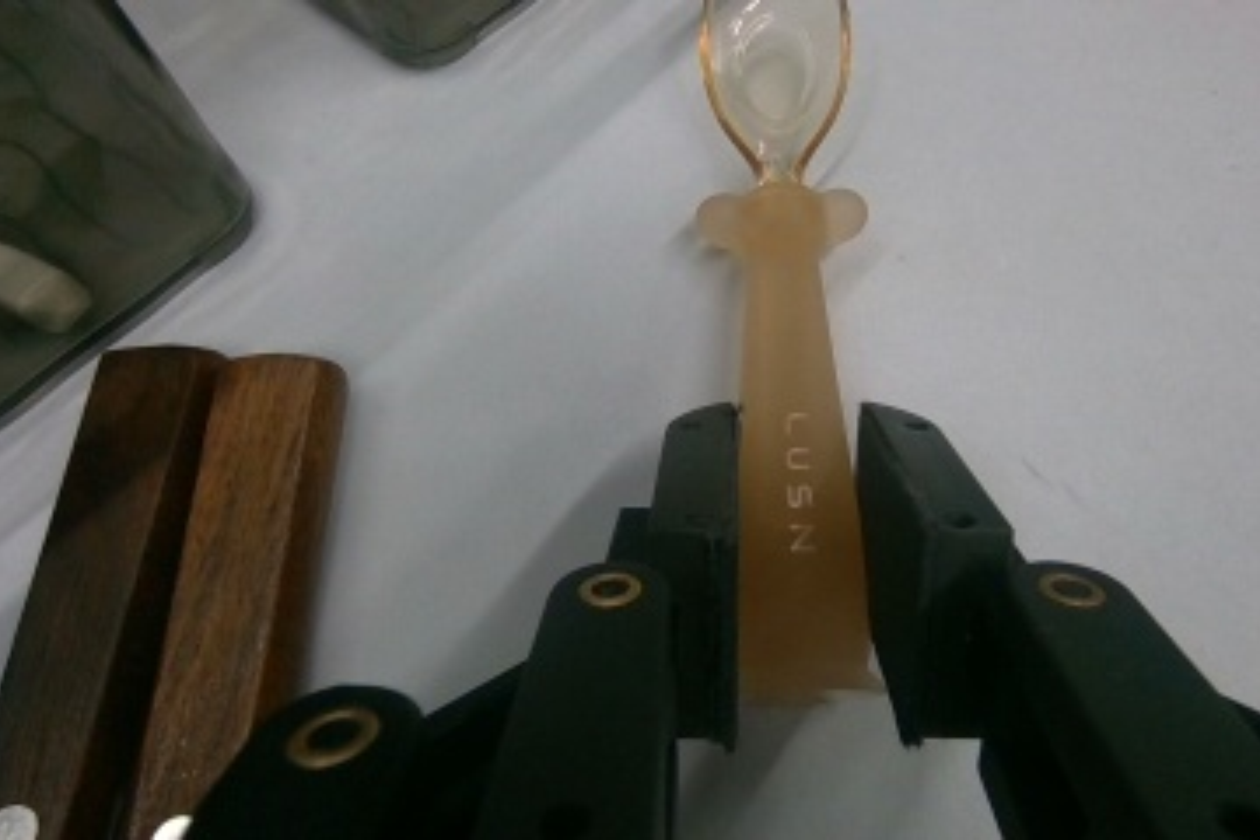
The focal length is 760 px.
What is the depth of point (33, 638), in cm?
9.1
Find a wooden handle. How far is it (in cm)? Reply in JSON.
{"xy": [82, 666], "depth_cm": 9.0}
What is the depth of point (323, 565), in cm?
10.6
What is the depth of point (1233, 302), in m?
0.133
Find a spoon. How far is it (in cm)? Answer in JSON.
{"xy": [775, 43], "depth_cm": 13.5}
